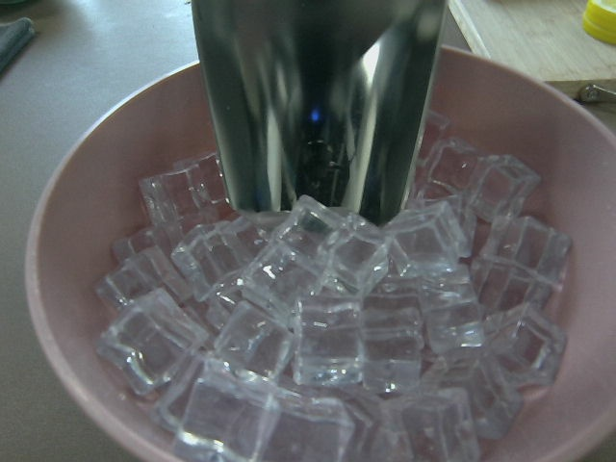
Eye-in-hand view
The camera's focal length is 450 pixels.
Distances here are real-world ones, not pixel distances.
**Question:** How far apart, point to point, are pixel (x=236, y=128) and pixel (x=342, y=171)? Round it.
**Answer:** That's roughly 5 cm.

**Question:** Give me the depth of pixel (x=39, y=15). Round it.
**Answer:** Maybe 48 cm.

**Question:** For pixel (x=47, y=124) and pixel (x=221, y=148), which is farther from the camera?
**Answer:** Pixel (x=47, y=124) is deeper.

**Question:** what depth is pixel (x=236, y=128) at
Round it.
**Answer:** Depth: 19 cm.

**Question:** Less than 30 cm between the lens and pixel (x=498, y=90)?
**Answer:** Yes

